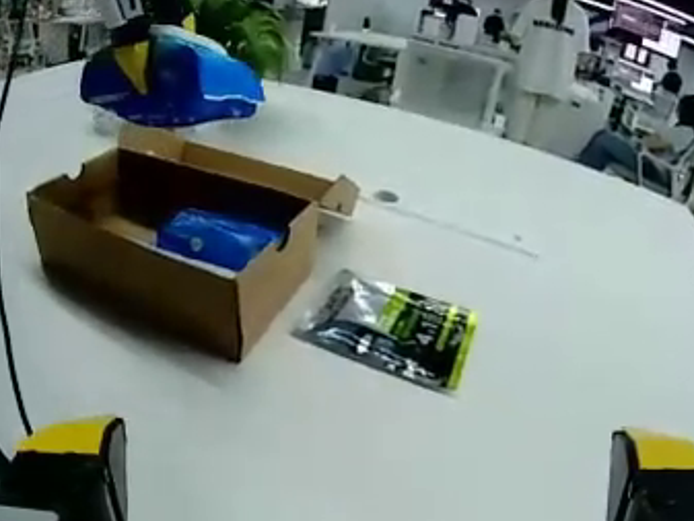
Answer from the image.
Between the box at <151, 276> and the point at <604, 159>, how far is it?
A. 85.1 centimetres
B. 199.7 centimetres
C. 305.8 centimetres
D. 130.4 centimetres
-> C
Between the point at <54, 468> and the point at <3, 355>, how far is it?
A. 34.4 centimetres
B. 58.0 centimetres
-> A
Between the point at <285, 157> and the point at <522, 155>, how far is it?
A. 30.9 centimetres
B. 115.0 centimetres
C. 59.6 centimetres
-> C
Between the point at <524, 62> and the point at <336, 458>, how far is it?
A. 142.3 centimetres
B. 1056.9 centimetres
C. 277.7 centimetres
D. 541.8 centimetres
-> C
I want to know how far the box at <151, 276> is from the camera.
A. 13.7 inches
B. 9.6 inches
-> A
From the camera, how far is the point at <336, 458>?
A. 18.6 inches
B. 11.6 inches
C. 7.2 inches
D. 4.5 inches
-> B
